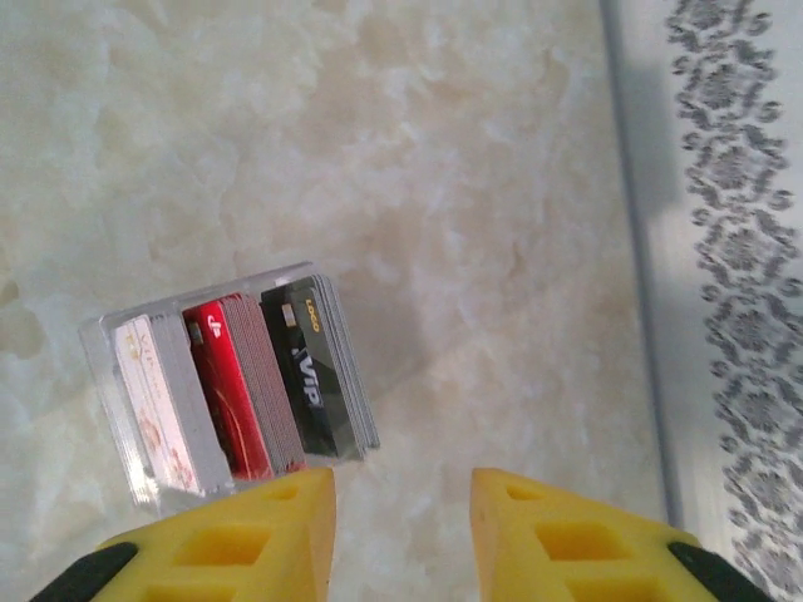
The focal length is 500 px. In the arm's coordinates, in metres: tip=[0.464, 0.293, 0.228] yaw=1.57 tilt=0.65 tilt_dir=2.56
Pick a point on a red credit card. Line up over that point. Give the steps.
Red credit card: at (216, 360)
Where the gripper would land: (278, 407)
Error right in the image ≈ -0.027 m
Error up in the image ≈ 0.022 m
Image right, in the arm's axes = (cos(yaw), sin(yaw)) = (cos(1.57), sin(1.57)) = (0.001, 1.000)
Image up, in the arm's axes = (-sin(yaw), cos(yaw)) = (-1.000, 0.001)
Move = error right × image right + error up × image up = -0.027 × (0.001, 1.000) + 0.022 × (-1.000, 0.001) = (-0.022, -0.027) m
New position = tip + move = (0.464, 0.293) + (-0.022, -0.027) = (0.442, 0.266) m
Length of the move = √((-0.022)² + (-0.027)²) = 0.035 m
Lined up already (within 0.02 m)? 0.035 ≥ 0.02, so no
